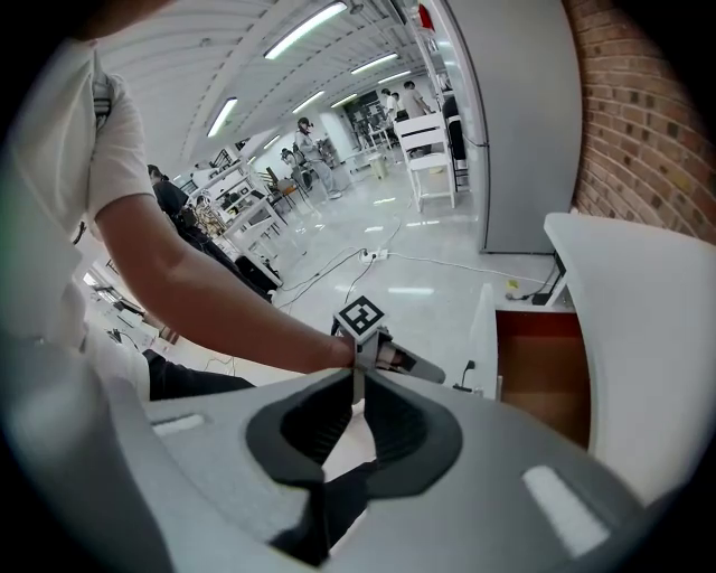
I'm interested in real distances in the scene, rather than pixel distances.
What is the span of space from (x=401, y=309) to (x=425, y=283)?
241 mm

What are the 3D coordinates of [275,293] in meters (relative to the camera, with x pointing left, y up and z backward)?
(0.892, -0.099, -1.692)

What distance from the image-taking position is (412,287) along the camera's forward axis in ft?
3.563

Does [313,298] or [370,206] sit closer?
[313,298]

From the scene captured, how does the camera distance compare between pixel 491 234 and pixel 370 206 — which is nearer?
pixel 491 234

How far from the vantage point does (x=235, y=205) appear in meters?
3.319

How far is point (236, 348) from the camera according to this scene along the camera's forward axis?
186 millimetres

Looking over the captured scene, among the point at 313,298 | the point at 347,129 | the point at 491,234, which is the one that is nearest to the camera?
the point at 491,234

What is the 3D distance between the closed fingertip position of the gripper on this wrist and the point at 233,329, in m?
0.164

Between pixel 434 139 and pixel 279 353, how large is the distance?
1.647 m

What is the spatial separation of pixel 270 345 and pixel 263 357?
0.98 inches

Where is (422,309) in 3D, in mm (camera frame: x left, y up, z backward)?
(-368, -147, -958)

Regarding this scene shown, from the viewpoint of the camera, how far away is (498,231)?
83.2cm

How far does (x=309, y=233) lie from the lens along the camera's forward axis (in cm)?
236.2

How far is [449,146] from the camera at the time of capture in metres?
1.359

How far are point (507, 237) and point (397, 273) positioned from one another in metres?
0.769

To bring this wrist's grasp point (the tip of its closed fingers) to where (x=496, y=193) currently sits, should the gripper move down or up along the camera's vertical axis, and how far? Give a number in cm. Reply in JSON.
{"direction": "up", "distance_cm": 52.9}

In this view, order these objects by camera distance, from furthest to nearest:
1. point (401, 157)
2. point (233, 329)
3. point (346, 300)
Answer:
point (401, 157) → point (346, 300) → point (233, 329)

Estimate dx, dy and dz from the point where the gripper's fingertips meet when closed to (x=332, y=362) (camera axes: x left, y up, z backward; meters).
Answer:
(0.033, -0.063, -0.131)

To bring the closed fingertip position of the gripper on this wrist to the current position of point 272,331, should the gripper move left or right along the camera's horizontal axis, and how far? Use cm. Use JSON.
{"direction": "left", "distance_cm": 10.8}

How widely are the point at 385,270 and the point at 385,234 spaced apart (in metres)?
0.484

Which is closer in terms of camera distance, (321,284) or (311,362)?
(311,362)

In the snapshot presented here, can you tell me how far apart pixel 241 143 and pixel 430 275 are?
787.0 centimetres

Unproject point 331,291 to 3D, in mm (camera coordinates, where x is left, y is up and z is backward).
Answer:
(228, -58, -1363)

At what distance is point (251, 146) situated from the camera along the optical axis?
448.9cm

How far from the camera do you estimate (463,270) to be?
1.000m

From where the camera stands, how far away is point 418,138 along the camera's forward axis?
106.2cm
